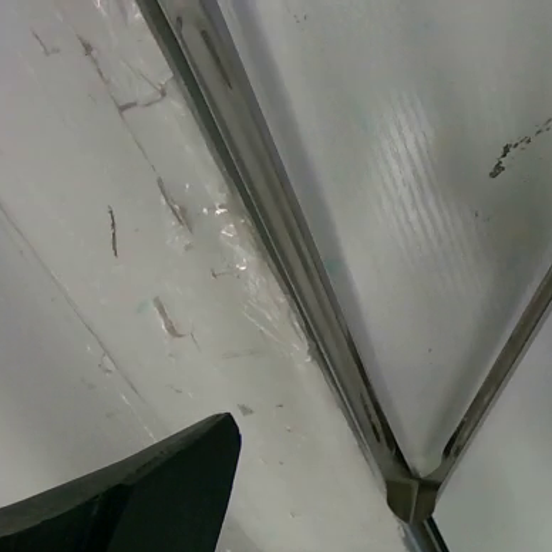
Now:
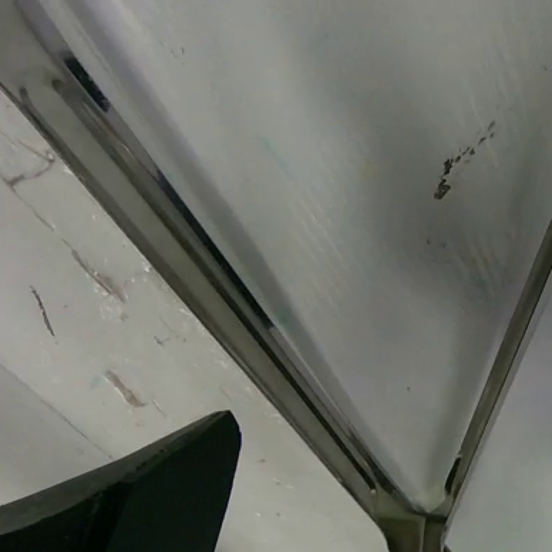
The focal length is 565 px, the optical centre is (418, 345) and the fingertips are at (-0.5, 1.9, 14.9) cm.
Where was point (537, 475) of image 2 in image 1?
[523, 455]
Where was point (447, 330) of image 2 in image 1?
[475, 298]
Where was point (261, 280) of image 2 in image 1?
[321, 228]
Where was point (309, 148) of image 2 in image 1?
[390, 115]
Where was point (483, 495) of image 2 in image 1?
[470, 474]
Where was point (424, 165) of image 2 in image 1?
[486, 146]
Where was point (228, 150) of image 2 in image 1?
[321, 105]
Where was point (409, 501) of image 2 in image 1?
[406, 463]
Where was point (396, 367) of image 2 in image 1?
[423, 327]
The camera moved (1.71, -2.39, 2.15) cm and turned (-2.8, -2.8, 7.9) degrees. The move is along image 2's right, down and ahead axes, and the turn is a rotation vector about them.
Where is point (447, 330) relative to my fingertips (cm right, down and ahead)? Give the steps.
In image 1: (475, 298)
Lens distortion: small
Corrected for the turn = (475, 298) rotated by (2.8, 2.8, -7.9) degrees = (494, 260)
Shift in y = 260 − 330 = -70 px
Pixels from centre = 260 − 345 = -85 px
Depth = (focal length × move down − pixels from centre × move ahead) ÷ shift = (565 × (-2.39) − (-85) × 2.15) ÷ (-70) = (-1350.35 − (-182.75)) ÷ (-70) = -1167.6 ÷ (-70) = 16.7 cm
Right of the camera = (x − centre x) × depth ÷ focal length = (447 − 418) × 16.7 ÷ 565 = 0.9 cm
Down from the camera = (y − centre y) × depth ÷ focal length = (330 − 345) × 16.7 ÷ 565 = -0.4 cm
From the fingertips = (right, down, depth) − fingertips = (0.9, -0.4, 16.7) − (-0.5, 1.9, 14.9) = (1.4, -2.3, 1.8) cm
Between the fingers? no
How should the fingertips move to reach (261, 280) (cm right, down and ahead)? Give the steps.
In image 1: (321, 228)
Lens distortion: small
Corrected for the turn = (321, 228) rotated by (2.8, 2.8, -7.9) degrees = (331, 213)
Shift in x = 331 − 261 = 70 px
Pixels from centre = 331 − 418 = -87 px
Depth = (focal length × move right − pixels from centre × move ahead) ÷ shift = (565 × 1.71 − (-87) × 2.15) ÷ 70 = (966.15 − (-187.05)) ÷ 70 = 1153.2 ÷ 70 = 16.5 cm
Right of the camera = (x − centre x) × depth ÷ focal length = (261 − 418) × 16.5 ÷ 565 = -4.6 cm
Down from the camera = (y − centre y) × depth ÷ focal length = (280 − 345) × 16.5 ÷ 565 = -1.9 cm
From the fingertips = (right, down, depth) − fingertips = (-4.6, -1.9, 16.5) − (-0.5, 1.9, 14.9) = (-4.1, -3.8, 1.6) cm
Between the fingers? no
